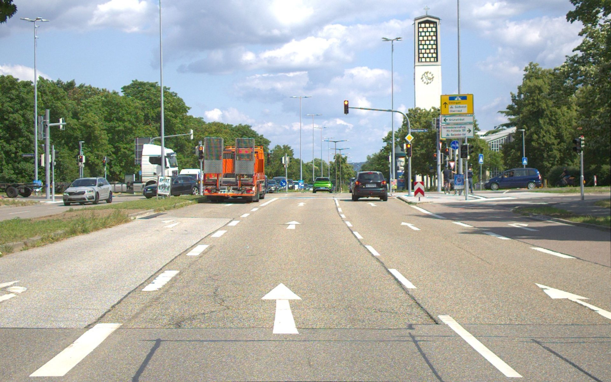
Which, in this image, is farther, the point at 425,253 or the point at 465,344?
the point at 425,253

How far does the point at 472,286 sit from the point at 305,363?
688cm

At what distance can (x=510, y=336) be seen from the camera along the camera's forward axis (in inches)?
413

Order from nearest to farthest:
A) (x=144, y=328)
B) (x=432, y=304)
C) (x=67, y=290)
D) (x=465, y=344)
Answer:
(x=465, y=344)
(x=144, y=328)
(x=432, y=304)
(x=67, y=290)

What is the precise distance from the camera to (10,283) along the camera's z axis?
1494 cm

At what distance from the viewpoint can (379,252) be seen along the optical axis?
21.7m

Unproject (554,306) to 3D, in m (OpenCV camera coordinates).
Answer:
(2.99, 1.41, 12.96)

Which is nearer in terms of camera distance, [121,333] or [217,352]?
[217,352]

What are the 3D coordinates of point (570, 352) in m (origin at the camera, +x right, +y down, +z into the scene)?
(2.34, 1.45, 9.57)

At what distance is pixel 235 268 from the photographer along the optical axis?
17.7 m

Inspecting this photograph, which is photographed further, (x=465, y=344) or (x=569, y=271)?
(x=569, y=271)

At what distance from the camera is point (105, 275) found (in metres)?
16.3

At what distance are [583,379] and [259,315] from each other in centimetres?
441

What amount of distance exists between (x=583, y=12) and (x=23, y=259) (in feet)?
78.5

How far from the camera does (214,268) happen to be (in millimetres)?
17756

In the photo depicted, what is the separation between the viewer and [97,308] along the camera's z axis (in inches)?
488

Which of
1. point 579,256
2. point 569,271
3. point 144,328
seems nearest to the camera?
point 144,328

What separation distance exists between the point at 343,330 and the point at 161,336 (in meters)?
1.81

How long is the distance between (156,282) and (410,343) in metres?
6.13

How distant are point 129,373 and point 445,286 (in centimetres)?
761

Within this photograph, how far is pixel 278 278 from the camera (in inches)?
636

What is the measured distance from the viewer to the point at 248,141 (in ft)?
174

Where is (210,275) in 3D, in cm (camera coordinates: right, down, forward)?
(-141, 133, 1648)
